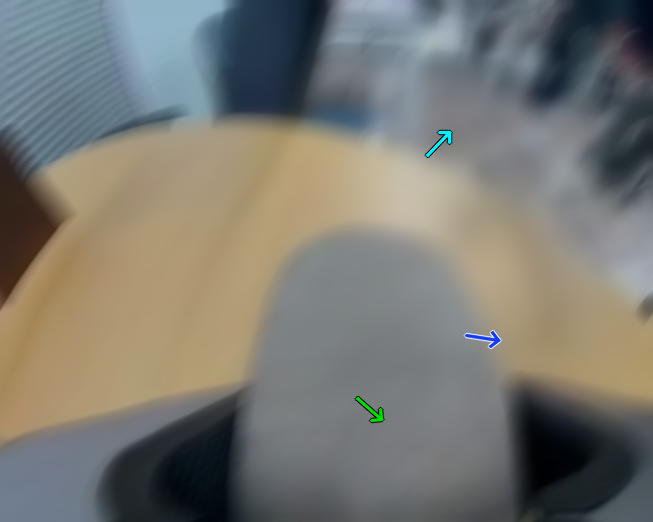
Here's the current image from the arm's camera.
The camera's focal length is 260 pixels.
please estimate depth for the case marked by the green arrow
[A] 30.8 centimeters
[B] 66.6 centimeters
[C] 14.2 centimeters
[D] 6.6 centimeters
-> [D]
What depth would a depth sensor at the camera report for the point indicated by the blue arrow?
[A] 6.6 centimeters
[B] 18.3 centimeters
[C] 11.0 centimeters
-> [C]
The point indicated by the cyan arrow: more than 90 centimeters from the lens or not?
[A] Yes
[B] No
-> [A]
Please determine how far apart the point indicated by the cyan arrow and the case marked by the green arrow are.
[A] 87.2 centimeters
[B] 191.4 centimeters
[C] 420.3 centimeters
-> [B]
